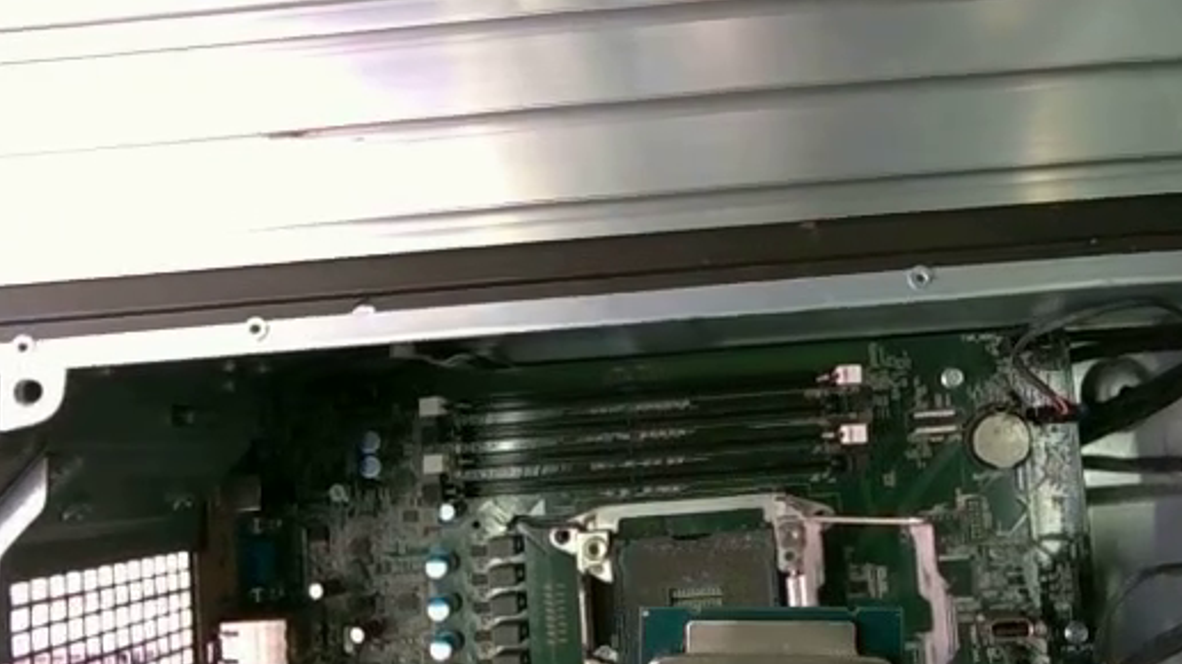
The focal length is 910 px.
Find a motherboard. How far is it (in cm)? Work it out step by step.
Position in the image: (468, 543)
Edge pixels: (245, 588), (1087, 557)
Apparent size = sqrt((1087 - 245)^2 + (588 - 557)^2) = 843 px
True size: about 30.2 cm
Depth = focal length * true size / apparent size = 910 * 30.2 / 843 = 32.6 cm
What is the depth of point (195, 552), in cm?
29.7
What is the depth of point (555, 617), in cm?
32.6
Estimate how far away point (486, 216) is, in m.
0.367
